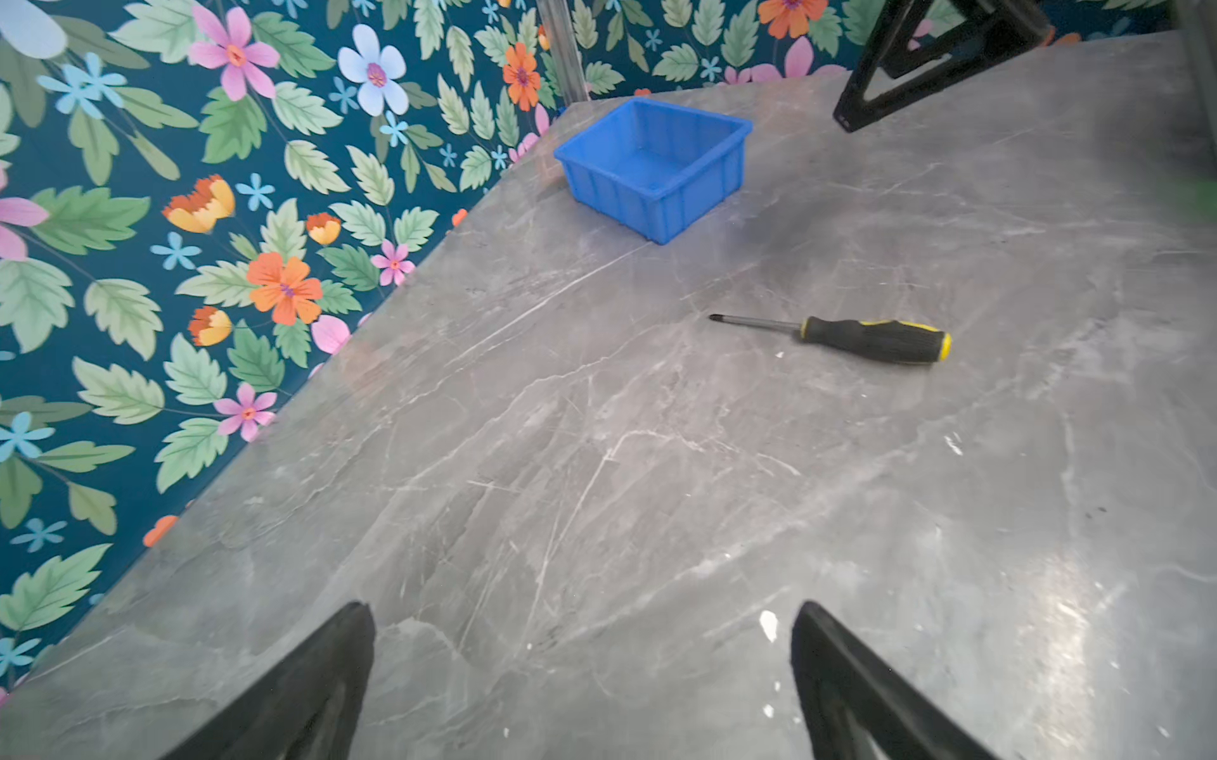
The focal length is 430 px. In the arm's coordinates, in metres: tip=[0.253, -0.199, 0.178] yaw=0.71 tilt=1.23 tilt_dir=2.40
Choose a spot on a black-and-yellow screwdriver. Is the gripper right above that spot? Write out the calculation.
Black-and-yellow screwdriver: at (885, 341)
Spot straight below the gripper: (696, 721)
Error right in the image ≈ 0.162 m
Error up in the image ≈ 0.182 m
Image right, in the arm's axes = (cos(yaw), sin(yaw)) = (cos(0.71), sin(0.71)) = (0.758, 0.652)
Image up, in the arm's axes = (-sin(yaw), cos(yaw)) = (-0.652, 0.758)
Move = error right × image right + error up × image up = 0.162 × (0.758, 0.652) + 0.182 × (-0.652, 0.758) = (0.004, 0.244) m
Goal = tip + move = (0.253, -0.199) + (0.004, 0.244) = (0.257, 0.045) m
Distance to move = √(0.004² + 0.244²) = 0.244 m
Lined up (within 0.02 m)? 0.244 ≥ 0.02, so no
